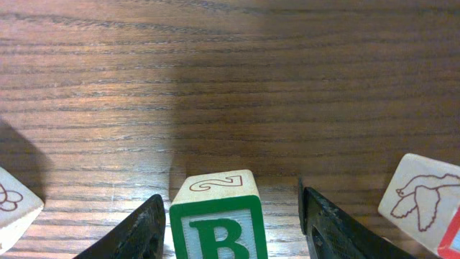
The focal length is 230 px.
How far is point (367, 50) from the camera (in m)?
0.10
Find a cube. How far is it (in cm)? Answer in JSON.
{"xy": [21, 205], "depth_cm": 9.9}
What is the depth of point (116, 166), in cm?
10.6
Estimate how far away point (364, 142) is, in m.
0.10
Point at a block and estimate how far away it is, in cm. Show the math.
Position in the image: (216, 207)
Endpoints: (171, 224), (262, 213)
Size in pixels = √((262 − 171)² + (224 − 213)²) = 92 px
Actual size ≈ 3.0 cm
Distance from the camera = focal length × actual size ÷ size in pixels = 230 × 3.0 ÷ 92 = 7.5 cm
